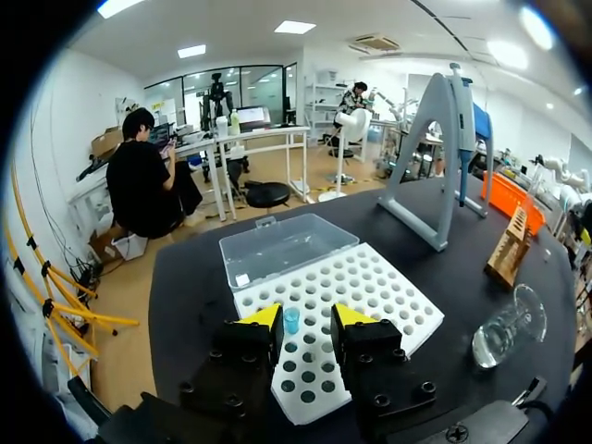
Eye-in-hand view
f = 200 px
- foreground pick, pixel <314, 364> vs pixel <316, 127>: pixel <314, 364>
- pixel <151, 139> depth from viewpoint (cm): 115.1
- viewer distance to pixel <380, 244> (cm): 28.2
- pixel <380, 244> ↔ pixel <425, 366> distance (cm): 18.8
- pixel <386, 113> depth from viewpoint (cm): 309.0
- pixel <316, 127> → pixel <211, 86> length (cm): 271.7
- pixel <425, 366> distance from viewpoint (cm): 13.2
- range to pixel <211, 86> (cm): 194.7
